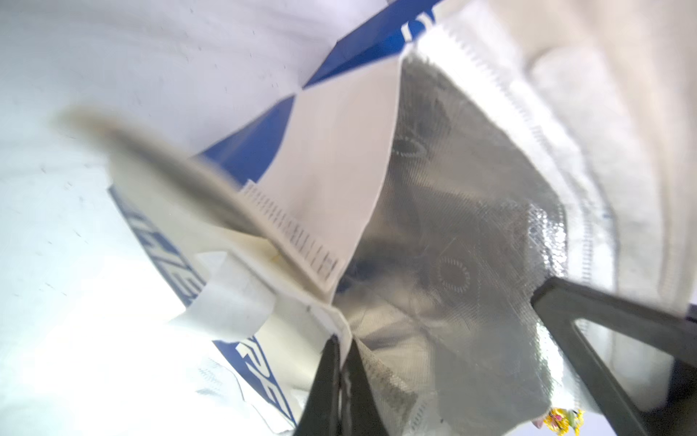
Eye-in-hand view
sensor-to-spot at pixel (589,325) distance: 4.2 in
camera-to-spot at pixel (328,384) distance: 2.8 in
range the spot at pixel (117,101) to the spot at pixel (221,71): 4.1 in
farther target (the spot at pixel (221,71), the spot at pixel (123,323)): the spot at pixel (221,71)
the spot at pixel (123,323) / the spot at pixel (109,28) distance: 10.0 in
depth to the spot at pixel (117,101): 8.9 in
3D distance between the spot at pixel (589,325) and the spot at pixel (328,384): 4.6 in
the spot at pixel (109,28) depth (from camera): 8.7 in
